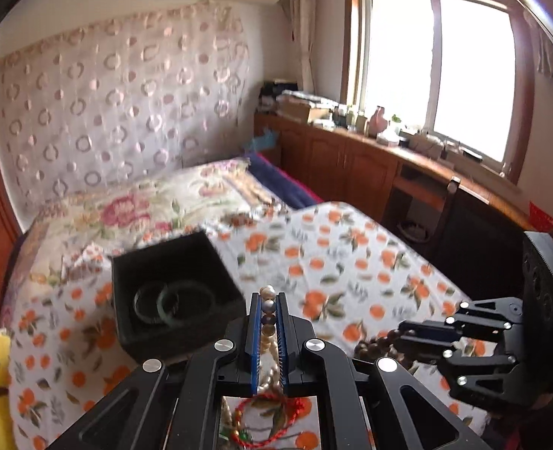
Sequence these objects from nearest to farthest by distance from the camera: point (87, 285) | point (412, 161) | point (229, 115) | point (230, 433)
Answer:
1. point (230, 433)
2. point (87, 285)
3. point (412, 161)
4. point (229, 115)

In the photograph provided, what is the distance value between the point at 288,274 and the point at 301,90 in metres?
2.063

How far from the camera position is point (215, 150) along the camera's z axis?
6.744 ft

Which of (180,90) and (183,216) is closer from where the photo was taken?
(183,216)

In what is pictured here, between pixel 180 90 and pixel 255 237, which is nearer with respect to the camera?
pixel 255 237

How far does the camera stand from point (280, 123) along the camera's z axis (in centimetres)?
186.4

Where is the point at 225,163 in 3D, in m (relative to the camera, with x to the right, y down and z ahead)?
(-0.316, -0.394, 1.414)

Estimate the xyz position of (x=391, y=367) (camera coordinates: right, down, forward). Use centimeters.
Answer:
(3.8, 4.6, 5.9)

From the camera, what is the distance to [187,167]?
2015 mm

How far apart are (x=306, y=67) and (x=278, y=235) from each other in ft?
6.659

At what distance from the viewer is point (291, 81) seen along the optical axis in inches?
75.29

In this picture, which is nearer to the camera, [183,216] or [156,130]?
[183,216]

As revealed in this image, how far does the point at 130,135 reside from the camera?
1540 millimetres

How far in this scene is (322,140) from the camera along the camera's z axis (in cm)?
155.9

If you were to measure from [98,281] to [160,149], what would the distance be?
72.30 inches

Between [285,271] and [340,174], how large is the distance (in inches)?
53.01

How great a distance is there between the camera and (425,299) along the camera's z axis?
27.9 cm

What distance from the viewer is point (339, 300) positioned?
276 mm

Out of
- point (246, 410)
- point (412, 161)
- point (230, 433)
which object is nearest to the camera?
point (230, 433)

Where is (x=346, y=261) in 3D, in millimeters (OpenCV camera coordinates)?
(107, 54, 340)

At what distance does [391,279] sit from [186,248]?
0.292 m

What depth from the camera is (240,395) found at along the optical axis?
62mm

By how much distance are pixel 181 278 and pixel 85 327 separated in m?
0.155
